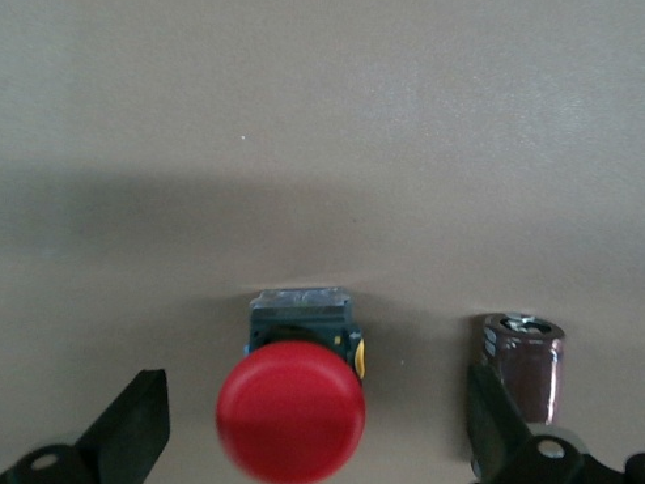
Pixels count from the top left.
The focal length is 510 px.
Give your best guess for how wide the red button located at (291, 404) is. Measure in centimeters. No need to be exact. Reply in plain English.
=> The red button located at (291, 404): about 4 cm.
